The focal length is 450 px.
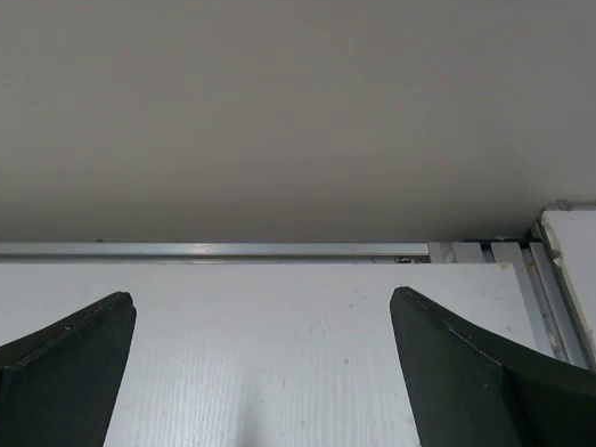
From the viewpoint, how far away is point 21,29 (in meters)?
0.23

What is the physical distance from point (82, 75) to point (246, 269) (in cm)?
15.6

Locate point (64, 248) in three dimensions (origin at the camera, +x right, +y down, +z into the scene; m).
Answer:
(-0.169, 0.018, 0.317)

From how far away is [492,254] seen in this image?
1.106 feet

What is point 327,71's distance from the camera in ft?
0.85

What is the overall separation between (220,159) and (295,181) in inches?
2.27

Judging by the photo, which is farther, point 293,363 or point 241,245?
point 241,245

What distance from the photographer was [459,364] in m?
0.10

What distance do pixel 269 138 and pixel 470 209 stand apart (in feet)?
0.57

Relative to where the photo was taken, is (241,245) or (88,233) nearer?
(241,245)

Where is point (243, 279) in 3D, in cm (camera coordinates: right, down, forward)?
(-3.7, 3.8, 30.4)

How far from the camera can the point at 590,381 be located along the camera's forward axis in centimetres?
7.3

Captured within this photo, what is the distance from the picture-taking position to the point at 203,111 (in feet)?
0.91

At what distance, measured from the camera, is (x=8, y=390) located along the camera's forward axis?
0.08 m

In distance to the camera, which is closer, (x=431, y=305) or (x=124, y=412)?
(x=431, y=305)

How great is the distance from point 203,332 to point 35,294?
11.8 cm

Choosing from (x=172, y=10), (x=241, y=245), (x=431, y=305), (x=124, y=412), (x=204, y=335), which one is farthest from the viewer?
(x=241, y=245)

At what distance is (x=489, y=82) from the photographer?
0.27 metres

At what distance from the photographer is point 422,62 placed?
256mm

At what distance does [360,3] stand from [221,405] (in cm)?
22.9

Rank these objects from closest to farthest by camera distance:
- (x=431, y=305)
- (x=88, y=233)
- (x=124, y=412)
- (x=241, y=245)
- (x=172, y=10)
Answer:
(x=431, y=305), (x=172, y=10), (x=124, y=412), (x=241, y=245), (x=88, y=233)

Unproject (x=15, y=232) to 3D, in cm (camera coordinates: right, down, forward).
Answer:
(-23.5, 0.7, 36.2)

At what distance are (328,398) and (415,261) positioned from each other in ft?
0.41
